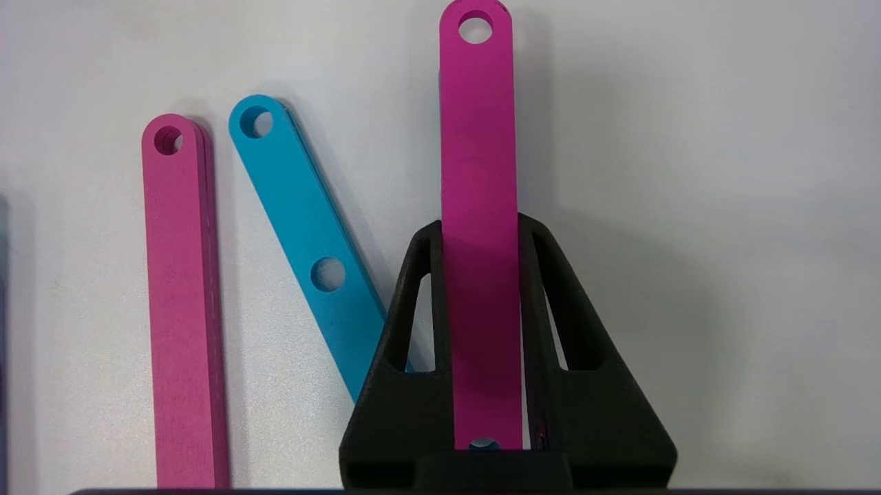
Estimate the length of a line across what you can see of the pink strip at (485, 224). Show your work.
Actual size: about 2.0 cm
Opposite edges: (442, 226), (517, 223)
Apparent size = sqrt((517 - 442)^2 + (226 - 223)^2) = 75 px
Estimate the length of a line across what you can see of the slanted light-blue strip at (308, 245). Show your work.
Actual size: about 1.9 cm
Opposite edges: (286, 256), (346, 228)
Apparent size = sqrt((346 - 286)^2 + (256 - 228)^2) = 66 px
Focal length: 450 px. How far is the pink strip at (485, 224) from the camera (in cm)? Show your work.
Depth = focal length * actual size / apparent size = 450 * 2.0 / 75 = 12.0 cm
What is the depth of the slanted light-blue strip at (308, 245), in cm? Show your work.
Depth = focal length * actual size / apparent size = 450 * 1.9 / 66 = 13.0 cm
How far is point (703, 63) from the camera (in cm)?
13.2
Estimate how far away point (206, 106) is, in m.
0.144
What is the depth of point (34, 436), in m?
0.140
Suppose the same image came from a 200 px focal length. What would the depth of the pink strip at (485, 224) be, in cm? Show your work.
Depth = focal length * actual size / apparent size = 200 * 2.0 / 75 = 5.3 cm
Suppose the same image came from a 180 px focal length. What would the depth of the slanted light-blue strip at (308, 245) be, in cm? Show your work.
Depth = focal length * actual size / apparent size = 180 * 1.9 / 66 = 5.2 cm
